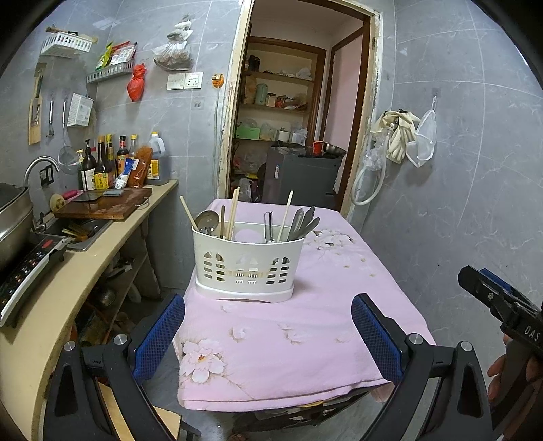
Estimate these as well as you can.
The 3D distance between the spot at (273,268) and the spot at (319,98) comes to 84.7 inches.
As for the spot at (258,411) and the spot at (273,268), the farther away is the spot at (273,268).
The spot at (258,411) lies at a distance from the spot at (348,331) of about 7.3 inches.
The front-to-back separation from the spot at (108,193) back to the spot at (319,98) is 45.8 inches.
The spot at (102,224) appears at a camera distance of 19.5 inches.
